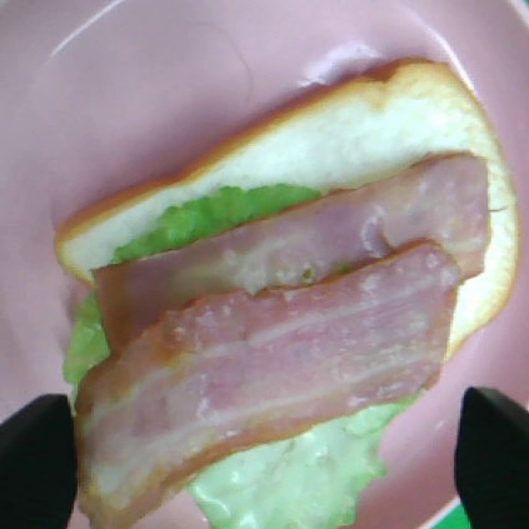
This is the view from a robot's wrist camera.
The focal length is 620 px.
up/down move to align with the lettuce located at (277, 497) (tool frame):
down by 0.051 meters
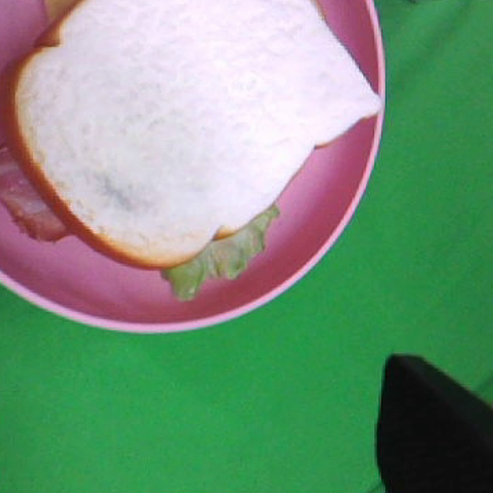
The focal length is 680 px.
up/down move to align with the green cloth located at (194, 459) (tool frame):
down by 0.144 meters
